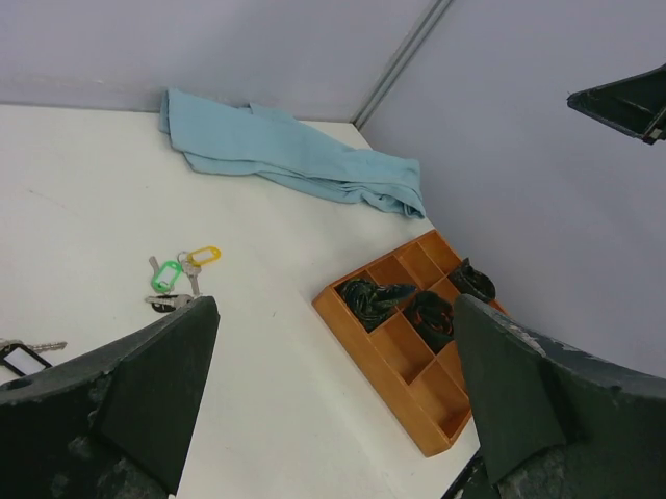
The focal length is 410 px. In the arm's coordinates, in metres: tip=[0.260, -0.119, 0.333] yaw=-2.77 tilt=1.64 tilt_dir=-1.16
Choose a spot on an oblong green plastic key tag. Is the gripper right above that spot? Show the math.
Oblong green plastic key tag: at (162, 281)
Spot straight below the gripper: (153, 495)
Gap right in the image ≈ -0.055 m (measured in the arm's xy plane; from this camera angle, the point appears right of the landing spot)
Gap up in the image ≈ 0.217 m
Image right, in the arm's axes = (cos(yaw), sin(yaw)) = (cos(-2.77), sin(-2.77)) = (-0.932, -0.363)
Image up, in the arm's axes = (-sin(yaw), cos(yaw)) = (0.363, -0.932)
Move = gap right × image right + gap up × image up = -0.055 × (-0.932, -0.363) + 0.217 × (0.363, -0.932) = (0.130, -0.182) m
New position = tip + move = (0.260, -0.119) + (0.130, -0.182) = (0.390, -0.301) m
Distance to move = √(0.130² + (-0.182)²) = 0.224 m
Lined up (within 0.02 m)? 0.224 ≥ 0.02, so no
